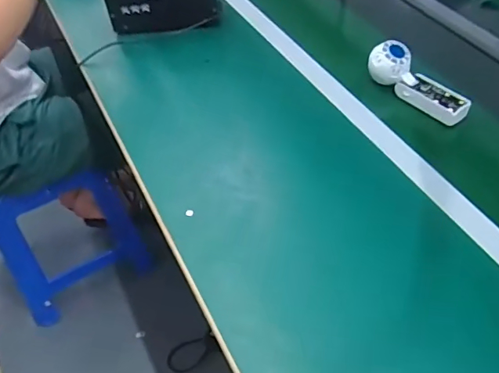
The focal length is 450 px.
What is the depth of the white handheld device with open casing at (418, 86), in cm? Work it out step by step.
Edges: (373, 47), (460, 121)
Real span ≈ 17.3 cm
Span in pixels = √((460 - 373)² + (121 - 47)²) = 114 px
Depth = focal length · real span / span in pixels = 450 · 17.3 / 114 = 68.3 cm
